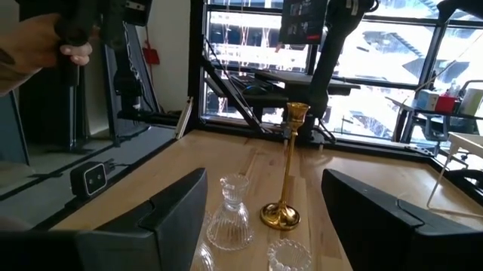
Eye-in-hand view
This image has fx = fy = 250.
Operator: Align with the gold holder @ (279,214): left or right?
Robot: right
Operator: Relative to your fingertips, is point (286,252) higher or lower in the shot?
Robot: lower
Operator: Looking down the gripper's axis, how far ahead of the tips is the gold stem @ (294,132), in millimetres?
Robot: 236 mm
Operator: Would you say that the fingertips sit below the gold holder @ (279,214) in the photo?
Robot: no
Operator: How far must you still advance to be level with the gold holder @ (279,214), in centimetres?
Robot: 22.7 cm
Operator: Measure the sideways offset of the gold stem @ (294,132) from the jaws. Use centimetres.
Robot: 5.8 cm right
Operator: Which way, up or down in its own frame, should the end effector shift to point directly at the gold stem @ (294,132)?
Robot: down
